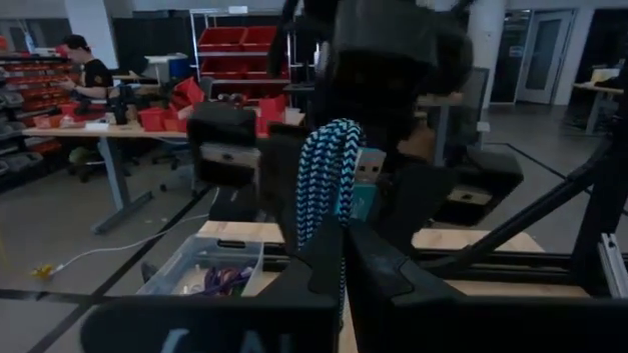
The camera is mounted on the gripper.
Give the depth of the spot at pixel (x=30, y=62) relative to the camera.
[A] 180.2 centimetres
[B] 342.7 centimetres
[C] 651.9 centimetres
[B] 342.7 centimetres
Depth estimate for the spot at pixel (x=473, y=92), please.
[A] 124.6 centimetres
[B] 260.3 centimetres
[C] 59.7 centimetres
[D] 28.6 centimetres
[B] 260.3 centimetres
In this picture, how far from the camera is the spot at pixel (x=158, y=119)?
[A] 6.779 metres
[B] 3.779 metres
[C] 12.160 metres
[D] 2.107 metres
[D] 2.107 metres
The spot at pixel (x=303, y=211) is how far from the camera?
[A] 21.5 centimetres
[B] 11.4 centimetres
[B] 11.4 centimetres
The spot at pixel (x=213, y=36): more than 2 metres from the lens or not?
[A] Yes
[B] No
[A] Yes
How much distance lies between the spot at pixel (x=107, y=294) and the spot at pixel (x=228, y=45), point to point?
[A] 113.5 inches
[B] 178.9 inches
[A] 113.5 inches
